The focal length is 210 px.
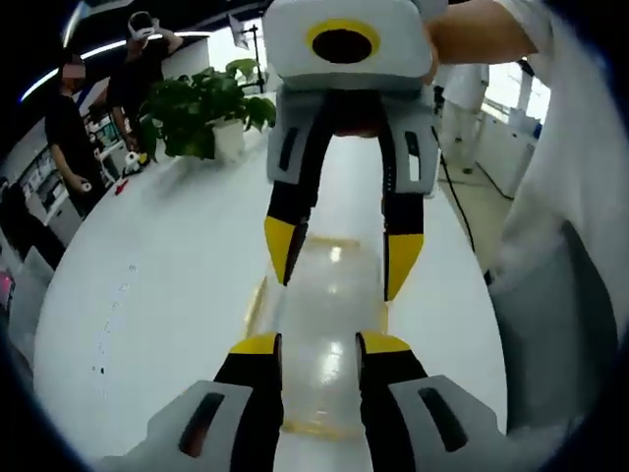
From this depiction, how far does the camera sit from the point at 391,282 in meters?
0.122

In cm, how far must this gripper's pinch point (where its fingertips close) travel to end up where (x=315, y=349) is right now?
10.6

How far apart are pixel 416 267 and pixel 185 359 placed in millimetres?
330

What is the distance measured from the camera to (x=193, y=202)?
1.279 ft

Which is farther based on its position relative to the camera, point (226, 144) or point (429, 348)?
point (226, 144)

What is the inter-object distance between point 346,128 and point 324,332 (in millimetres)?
202

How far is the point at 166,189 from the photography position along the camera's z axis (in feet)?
1.454

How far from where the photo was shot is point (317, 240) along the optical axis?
0.307 m

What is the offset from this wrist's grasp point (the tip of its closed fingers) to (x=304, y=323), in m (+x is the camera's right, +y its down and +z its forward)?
(-0.015, 0.048, 0.100)

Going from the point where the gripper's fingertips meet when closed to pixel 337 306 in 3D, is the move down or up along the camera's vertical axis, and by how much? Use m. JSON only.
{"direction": "down", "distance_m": 0.032}

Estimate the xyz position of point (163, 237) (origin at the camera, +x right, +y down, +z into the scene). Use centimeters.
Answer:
(-30.3, 0.1, 32.3)

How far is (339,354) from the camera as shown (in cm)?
19.8

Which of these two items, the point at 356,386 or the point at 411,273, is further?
the point at 411,273

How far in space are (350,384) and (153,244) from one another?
40.5cm

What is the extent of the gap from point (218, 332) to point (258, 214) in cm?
20.7

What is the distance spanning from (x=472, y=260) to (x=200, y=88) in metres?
0.641

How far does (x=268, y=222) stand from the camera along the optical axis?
128 mm

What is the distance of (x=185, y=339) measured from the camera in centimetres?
20.2

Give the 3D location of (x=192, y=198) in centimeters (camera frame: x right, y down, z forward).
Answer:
(-28.7, -8.7, 40.1)

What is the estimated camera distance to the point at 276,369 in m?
0.076

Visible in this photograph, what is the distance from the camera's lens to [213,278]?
0.265 m

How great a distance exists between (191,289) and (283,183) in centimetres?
23.4

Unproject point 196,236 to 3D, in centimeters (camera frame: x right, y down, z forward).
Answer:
(-21.7, -0.1, 32.1)

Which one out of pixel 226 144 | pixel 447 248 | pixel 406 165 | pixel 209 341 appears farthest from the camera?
pixel 226 144

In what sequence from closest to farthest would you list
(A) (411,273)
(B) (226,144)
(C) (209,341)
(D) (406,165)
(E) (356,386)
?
(D) (406,165) → (E) (356,386) → (C) (209,341) → (A) (411,273) → (B) (226,144)

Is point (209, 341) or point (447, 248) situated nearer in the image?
point (209, 341)

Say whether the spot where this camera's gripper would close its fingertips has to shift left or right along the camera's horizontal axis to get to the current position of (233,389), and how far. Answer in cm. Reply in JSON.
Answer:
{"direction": "left", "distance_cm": 2.8}
